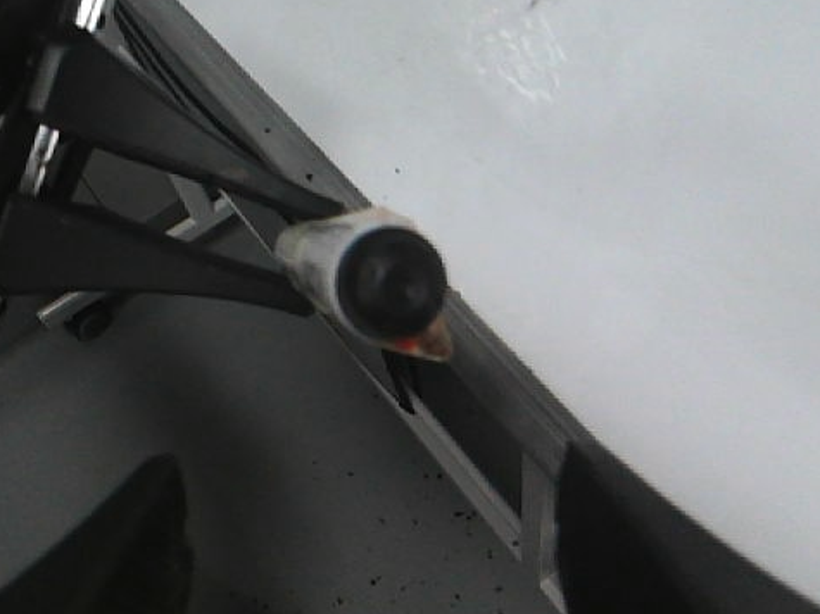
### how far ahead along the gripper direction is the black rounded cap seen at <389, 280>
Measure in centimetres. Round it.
2 centimetres

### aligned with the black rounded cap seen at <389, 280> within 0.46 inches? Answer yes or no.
no

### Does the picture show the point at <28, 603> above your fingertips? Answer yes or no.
no

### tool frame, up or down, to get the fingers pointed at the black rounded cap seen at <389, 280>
up

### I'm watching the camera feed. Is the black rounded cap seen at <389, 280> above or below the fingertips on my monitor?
above

